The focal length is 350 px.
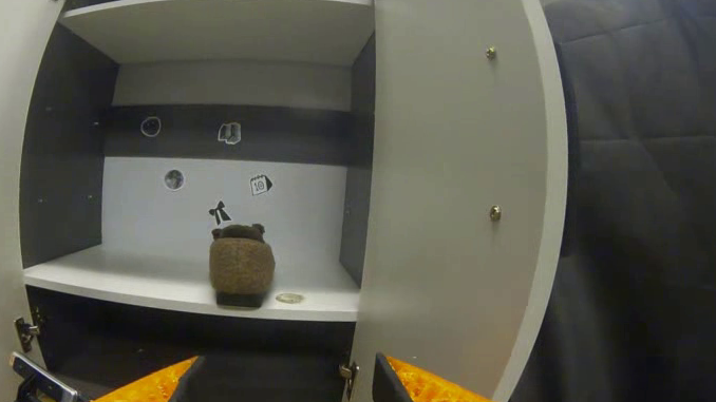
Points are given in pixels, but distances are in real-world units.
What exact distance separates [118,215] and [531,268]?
2.313ft

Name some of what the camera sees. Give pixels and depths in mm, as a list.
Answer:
- stored slipper (241,267): 344 mm

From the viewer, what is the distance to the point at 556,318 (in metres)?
0.795

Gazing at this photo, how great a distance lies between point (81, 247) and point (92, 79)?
1.194ft

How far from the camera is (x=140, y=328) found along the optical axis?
51.2 cm

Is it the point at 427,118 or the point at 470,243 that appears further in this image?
the point at 427,118

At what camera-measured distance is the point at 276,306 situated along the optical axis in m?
0.377

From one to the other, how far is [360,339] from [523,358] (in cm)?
25.3

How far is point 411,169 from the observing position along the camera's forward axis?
28.1 centimetres

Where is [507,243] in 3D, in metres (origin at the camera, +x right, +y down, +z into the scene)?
(0.075, 0.022, 0.155)

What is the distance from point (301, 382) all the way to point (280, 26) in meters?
0.633

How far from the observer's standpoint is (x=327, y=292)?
45.6 centimetres

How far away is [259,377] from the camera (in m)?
0.443

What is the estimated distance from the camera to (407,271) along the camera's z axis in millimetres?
269

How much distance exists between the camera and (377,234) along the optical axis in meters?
0.349

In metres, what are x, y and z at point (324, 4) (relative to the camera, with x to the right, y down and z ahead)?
(-0.030, -0.309, 0.395)

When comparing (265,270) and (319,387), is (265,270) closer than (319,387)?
Yes

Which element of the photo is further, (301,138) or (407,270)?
(301,138)
